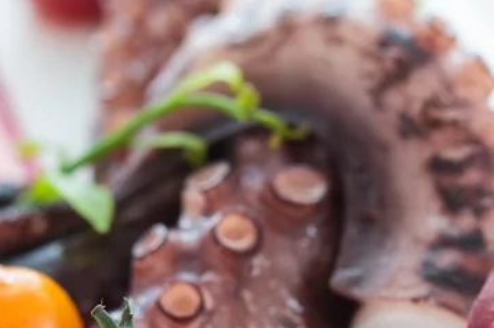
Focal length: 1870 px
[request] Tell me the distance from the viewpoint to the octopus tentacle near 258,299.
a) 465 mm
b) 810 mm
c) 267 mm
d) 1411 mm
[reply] c
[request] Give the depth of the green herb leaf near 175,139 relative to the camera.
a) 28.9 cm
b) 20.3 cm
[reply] a
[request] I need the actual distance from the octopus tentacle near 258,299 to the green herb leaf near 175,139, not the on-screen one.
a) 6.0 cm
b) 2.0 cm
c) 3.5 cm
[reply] c
